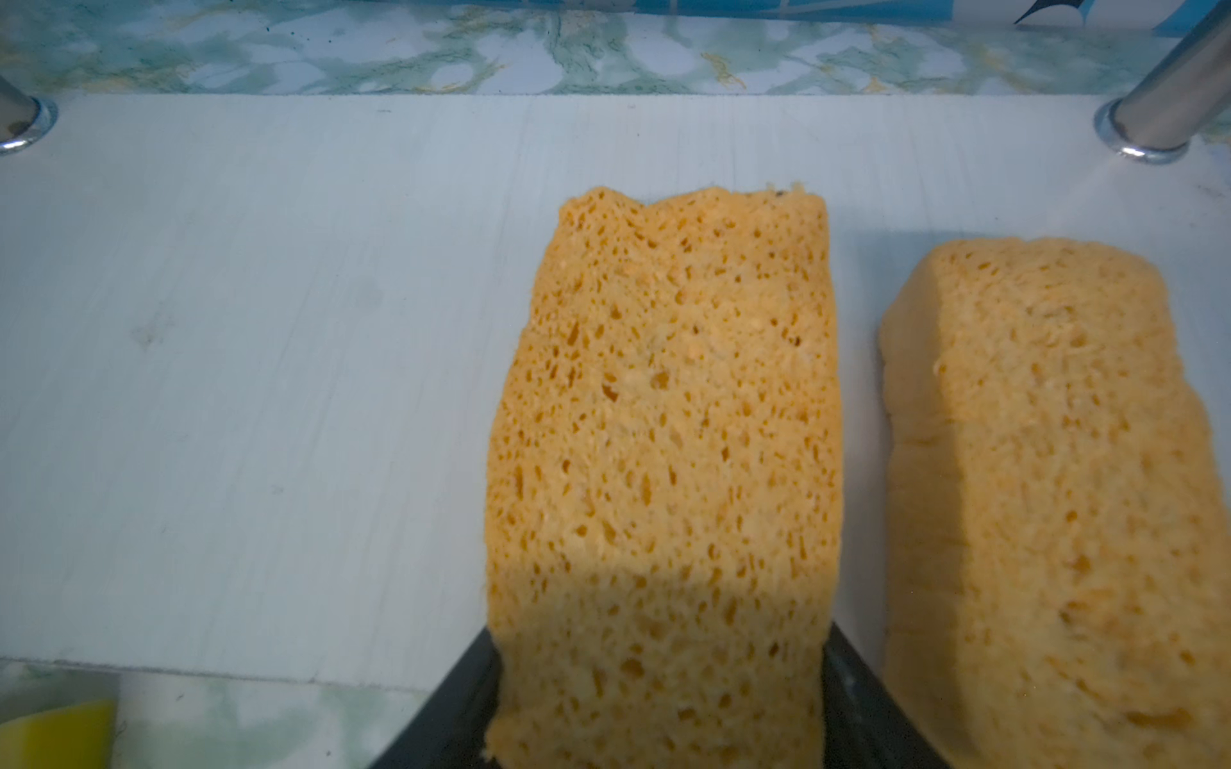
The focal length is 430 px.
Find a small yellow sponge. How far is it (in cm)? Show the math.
Pixel: (664, 457)
Edge pixels: (487, 478), (842, 478)
Size in pixels = 842 - 487 = 355 px
Physical size ≈ 6.6 cm
Distance from the camera = focal length · physical size / size in pixels = 430 · 6.6 / 355 = 8.0 cm
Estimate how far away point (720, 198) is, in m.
0.098
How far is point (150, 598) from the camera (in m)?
0.115
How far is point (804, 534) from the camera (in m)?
0.075
